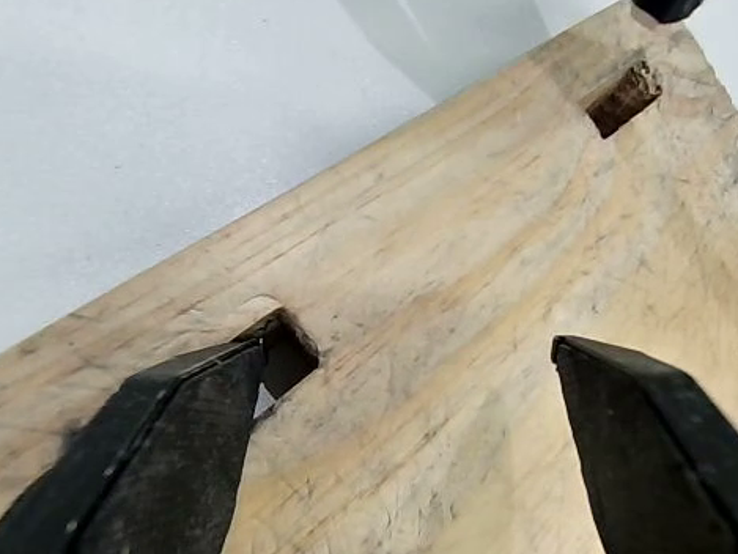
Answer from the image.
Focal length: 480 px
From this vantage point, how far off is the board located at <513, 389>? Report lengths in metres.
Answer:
That's 0.116m.
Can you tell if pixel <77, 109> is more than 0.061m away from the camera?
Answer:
yes
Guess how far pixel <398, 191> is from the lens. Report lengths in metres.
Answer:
Around 0.119m.
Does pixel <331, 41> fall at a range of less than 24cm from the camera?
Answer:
yes
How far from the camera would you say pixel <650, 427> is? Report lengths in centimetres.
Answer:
Roughly 6.1cm from the viewpoint.
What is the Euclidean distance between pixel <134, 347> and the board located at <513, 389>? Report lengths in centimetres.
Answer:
Estimated: 8.5cm.
